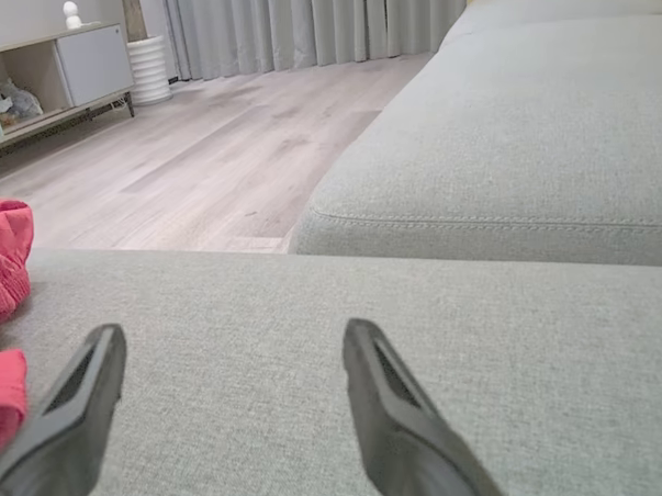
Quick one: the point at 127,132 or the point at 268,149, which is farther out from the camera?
For the point at 268,149 versus the point at 127,132, the deeper object is the point at 127,132.
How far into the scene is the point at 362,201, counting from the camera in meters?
The distance between the lens and the point at 362,201 is 0.55 m.
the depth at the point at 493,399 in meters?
The camera sees the point at 493,399 at a depth of 0.22 m.
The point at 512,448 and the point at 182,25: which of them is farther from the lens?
Of the point at 512,448 and the point at 182,25, the more remote from the camera is the point at 182,25.
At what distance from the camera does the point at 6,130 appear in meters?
Along the camera's viewing axis, the point at 6,130 is 2.19 m out.
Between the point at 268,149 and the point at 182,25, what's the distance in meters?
The Euclidean distance from the point at 268,149 to the point at 182,25 measures 2.26 m.
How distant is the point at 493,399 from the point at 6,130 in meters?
The segment joining the point at 6,130 and the point at 493,399 has a length of 2.53 m.
